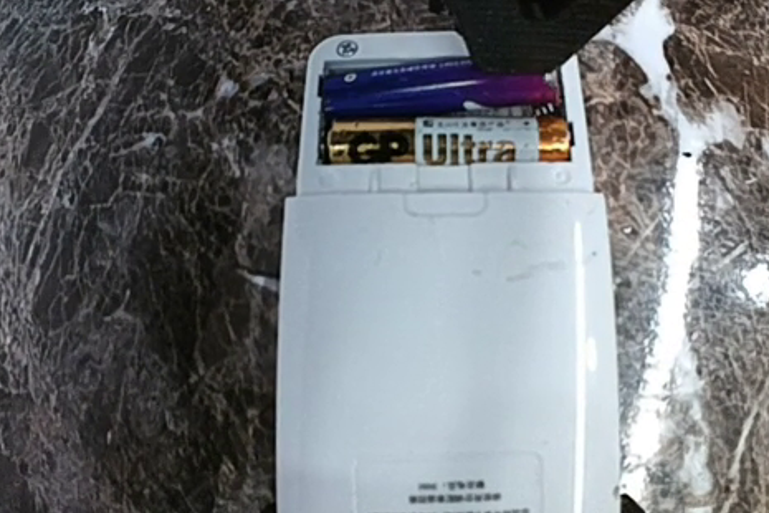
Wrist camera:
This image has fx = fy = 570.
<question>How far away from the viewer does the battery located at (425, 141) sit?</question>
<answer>I'd say 0.097 meters.</answer>
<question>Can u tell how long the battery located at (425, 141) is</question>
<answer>It's about 0.042 meters long.</answer>
